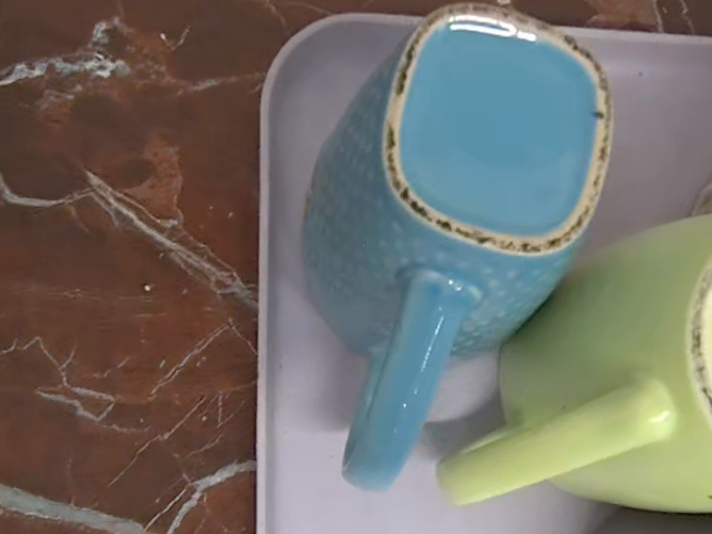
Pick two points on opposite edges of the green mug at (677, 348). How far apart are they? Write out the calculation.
True size ≈ 6.8 cm
Edges: (677, 222), (677, 511)
Size in pixels = 511 - 222 = 289 px
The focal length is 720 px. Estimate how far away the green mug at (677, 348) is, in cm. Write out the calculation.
Distance from the camera = focal length × true size / size in pixels = 720 × 6.8 / 289 = 16.9 cm
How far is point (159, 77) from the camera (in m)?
0.26
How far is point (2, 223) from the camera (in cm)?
24.4
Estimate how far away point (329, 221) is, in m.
0.18
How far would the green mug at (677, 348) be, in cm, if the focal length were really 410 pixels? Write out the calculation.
Distance from the camera = focal length × true size / size in pixels = 410 × 6.8 / 289 = 9.6 cm
